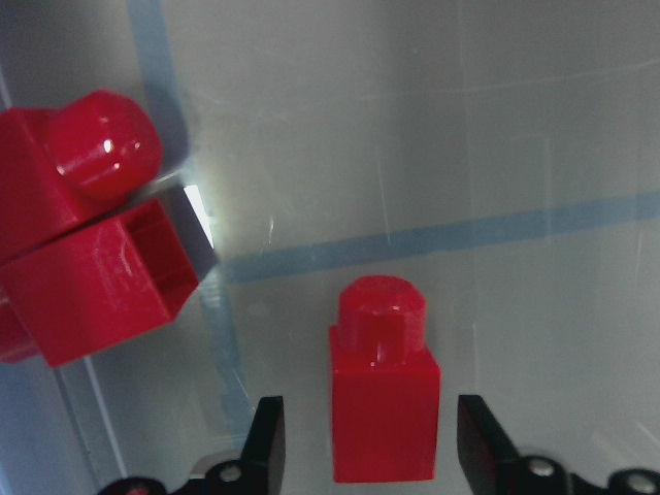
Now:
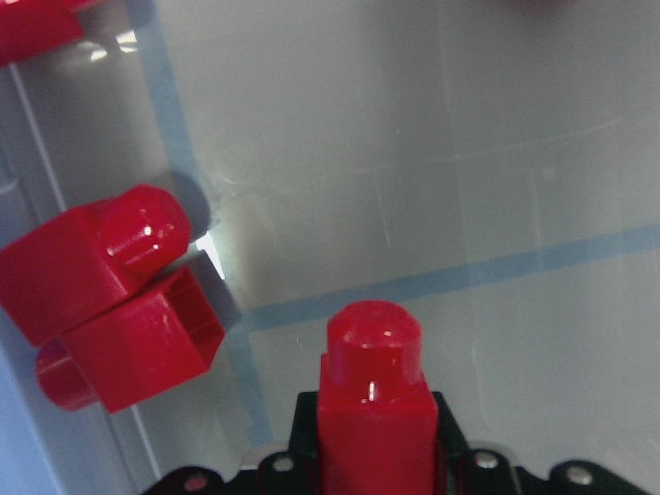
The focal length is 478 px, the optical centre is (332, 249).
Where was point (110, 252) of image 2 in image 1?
[60, 168]
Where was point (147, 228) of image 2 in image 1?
[108, 142]
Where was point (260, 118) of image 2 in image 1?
[252, 26]
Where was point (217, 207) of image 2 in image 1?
[196, 130]
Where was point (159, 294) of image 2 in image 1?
[117, 225]
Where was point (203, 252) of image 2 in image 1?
[178, 184]
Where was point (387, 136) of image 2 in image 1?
[400, 61]
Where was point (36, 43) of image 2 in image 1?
out of view
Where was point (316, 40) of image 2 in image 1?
out of view
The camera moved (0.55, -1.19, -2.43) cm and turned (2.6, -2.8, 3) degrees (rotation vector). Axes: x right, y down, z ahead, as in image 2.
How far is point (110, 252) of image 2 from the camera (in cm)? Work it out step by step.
In image 1: (60, 168)
Lens distortion: small
With the camera's turn undone = (60, 168) rotated by (-2.6, 2.8, -3) degrees = (88, 205)
Disparity in y = 205 - 252 = -47 px
Pixels from centre = 205 - 249 = -44 px
Depth = (focal length * move down - pixels from centre * move ahead) / disparity = (478 * (-1.19) - (-44) * (-2.43)) / (-47) = (-568.82 - 106.92) / (-47) = -675.74 / (-47) = 14.4 cm
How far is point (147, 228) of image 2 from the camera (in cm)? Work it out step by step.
In image 1: (108, 142)
Lens distortion: small
With the camera's turn undone = (108, 142) rotated by (-2.6, 2.8, -3) degrees = (133, 177)
Disparity in y = 177 - 228 = -51 px
Pixels from centre = 177 - 249 = -72 px
Depth = (focal length * move down - pixels from centre * move ahead) / disparity = (478 * (-1.19) - (-72) * (-2.43)) / (-51) = (-568.82 - 174.96) / (-51) = -743.78 / (-51) = 14.6 cm
